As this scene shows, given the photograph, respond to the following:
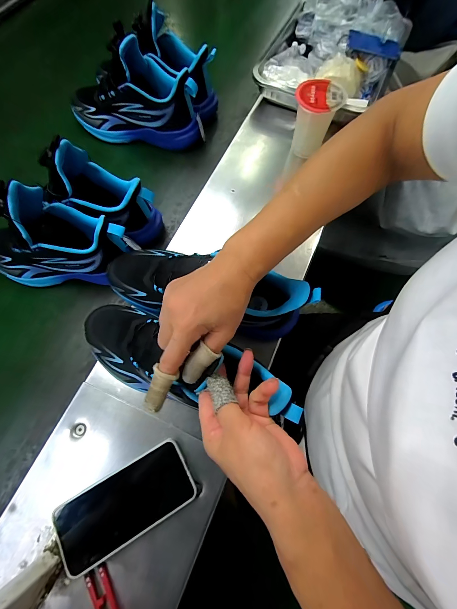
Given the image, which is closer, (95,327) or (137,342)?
(137,342)

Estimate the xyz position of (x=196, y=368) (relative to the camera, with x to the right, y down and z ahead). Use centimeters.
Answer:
(-3.0, 6.0, 24.2)

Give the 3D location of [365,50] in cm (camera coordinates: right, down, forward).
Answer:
(28.5, -53.2, 54.0)

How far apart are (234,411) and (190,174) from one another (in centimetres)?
48.9

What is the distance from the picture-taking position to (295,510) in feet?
0.586

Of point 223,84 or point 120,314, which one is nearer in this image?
point 120,314

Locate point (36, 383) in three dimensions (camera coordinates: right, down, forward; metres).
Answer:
(-0.299, 0.123, 0.403)

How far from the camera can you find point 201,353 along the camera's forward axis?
0.783 ft

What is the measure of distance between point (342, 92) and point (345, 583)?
60.9 centimetres

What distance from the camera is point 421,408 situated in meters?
0.165

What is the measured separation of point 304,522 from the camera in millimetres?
176

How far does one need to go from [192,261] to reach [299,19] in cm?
72.8

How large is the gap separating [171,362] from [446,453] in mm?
196

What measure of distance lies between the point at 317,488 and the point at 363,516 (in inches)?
4.31

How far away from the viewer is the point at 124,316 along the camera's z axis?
34.2cm

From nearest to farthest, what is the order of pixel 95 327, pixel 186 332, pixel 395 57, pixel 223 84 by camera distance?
pixel 186 332, pixel 95 327, pixel 395 57, pixel 223 84

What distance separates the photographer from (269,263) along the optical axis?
9.48 inches

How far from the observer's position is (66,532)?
0.310 m

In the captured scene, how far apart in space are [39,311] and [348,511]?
515mm

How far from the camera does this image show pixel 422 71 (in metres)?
0.906

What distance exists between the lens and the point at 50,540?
30.7 cm

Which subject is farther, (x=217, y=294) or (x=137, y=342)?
(x=137, y=342)

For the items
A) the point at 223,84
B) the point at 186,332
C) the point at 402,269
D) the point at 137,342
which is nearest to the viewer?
the point at 186,332
